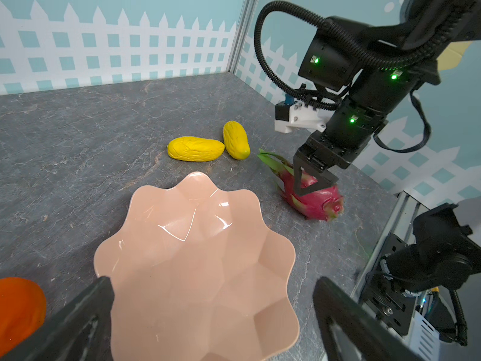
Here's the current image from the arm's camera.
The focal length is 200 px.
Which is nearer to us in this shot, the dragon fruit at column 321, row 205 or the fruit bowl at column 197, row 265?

The fruit bowl.

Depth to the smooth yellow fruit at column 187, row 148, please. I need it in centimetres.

42 cm.

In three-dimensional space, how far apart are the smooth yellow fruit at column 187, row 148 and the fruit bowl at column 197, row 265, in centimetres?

21 cm.

